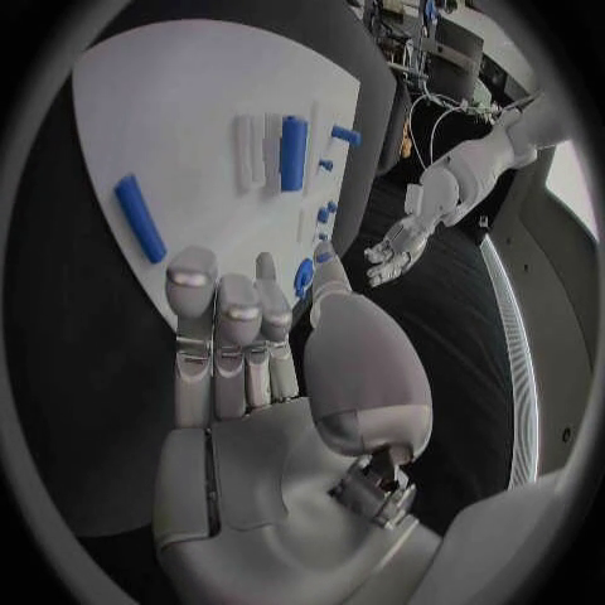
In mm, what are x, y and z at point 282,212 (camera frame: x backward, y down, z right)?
(-218, -97, -23)

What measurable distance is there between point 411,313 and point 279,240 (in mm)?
1030

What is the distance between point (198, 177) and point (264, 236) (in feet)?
0.355

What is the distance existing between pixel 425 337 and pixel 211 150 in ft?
3.783

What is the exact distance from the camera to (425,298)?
1019 millimetres

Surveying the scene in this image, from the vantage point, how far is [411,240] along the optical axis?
0.948 ft

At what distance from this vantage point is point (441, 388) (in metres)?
0.685

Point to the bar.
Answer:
(139,216)

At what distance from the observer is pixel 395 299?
993mm

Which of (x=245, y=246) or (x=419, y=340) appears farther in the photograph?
(x=419, y=340)

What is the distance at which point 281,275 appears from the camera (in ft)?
0.957

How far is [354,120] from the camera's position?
26.5 cm

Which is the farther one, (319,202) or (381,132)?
(381,132)

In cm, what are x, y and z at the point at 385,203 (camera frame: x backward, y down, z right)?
(-178.7, -95.5, 103.4)

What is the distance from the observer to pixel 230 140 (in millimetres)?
111

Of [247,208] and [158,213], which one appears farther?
[247,208]

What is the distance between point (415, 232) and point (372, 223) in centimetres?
135.7

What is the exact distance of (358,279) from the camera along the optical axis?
1.055 metres
